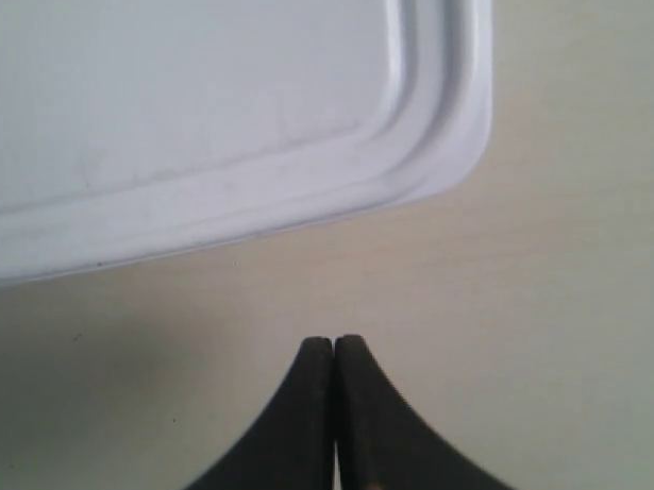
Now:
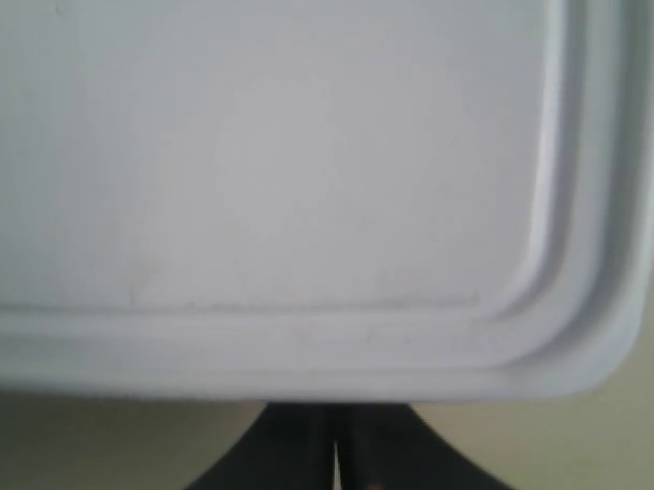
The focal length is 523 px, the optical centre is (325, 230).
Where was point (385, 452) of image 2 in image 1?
on the gripper
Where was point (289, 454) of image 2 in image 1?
on the gripper
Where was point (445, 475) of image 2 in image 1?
on the gripper
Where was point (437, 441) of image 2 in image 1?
on the gripper
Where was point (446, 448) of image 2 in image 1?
on the gripper
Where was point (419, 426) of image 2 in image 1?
on the gripper
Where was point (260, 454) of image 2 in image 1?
on the gripper
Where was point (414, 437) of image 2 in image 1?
on the gripper
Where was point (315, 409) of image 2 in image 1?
on the gripper
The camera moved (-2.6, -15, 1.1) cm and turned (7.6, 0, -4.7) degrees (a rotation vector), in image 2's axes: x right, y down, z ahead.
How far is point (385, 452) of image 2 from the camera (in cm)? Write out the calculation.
Match in image 1: it moves with the camera, so can't triangulate
Estimated depth ~ 7.3 cm
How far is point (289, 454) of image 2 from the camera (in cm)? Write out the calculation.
Match in image 1: it moves with the camera, so can't triangulate
Estimated depth ~ 7.3 cm
